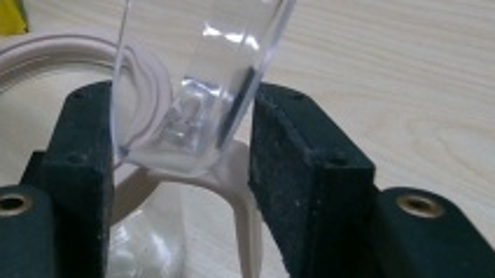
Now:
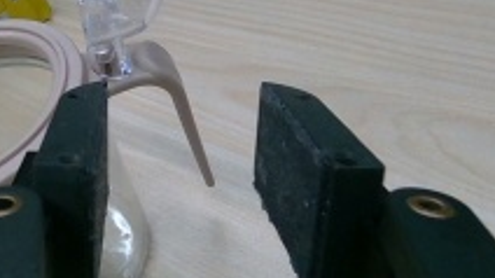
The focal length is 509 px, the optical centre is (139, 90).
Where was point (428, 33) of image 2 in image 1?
[432, 50]
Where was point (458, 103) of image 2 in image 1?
[462, 114]
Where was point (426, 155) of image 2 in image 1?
[437, 158]
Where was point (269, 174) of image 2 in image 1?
on the gripper
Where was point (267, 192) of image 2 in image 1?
on the gripper
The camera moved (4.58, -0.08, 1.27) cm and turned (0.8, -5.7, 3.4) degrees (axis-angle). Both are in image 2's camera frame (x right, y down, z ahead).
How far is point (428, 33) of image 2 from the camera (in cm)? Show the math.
Match in image 1: (432, 50)
Lens distortion: small
With the camera's turn undone = (432, 50) rotated by (-0.8, 5.7, -3.4) degrees = (500, 35)
Parallax in x = 500 - 428 = 72 px
Pixels from centre = 500 - 139 = 361 px
Depth = (focal length * move right - pixels from centre * move ahead) / parallax = (509 * 4.58 - 361 * 1.27) / 72 = (2331.22 - 458.47) / 72 = 1872.75 / 72 = 26.0 cm
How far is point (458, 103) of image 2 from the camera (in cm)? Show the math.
Match in image 1: (462, 114)
Lens distortion: small
With the camera's turn undone = (462, 114) rotated by (-0.8, 5.7, -3.4) degrees = (539, 101)
Parallax in x = 539 - 458 = 81 px
Pixels from centre = 539 - 139 = 400 px
Depth = (focal length * move right - pixels from centre * move ahead) / parallax = (509 * 4.58 - 400 * 1.27) / 81 = (2331.22 - 508) / 81 = 1823.22 / 81 = 22.5 cm
